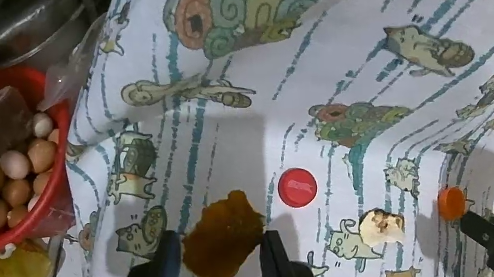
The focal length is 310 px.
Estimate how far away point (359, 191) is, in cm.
23.7
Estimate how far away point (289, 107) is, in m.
0.203
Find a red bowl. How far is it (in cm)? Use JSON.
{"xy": [22, 228], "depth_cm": 28.1}
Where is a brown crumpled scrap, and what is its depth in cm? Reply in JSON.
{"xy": [223, 236], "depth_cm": 12.5}
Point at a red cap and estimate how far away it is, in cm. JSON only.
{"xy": [296, 186], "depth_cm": 23.3}
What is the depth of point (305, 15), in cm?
11.6
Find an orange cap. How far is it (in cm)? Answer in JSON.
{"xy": [451, 202], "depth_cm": 22.8}
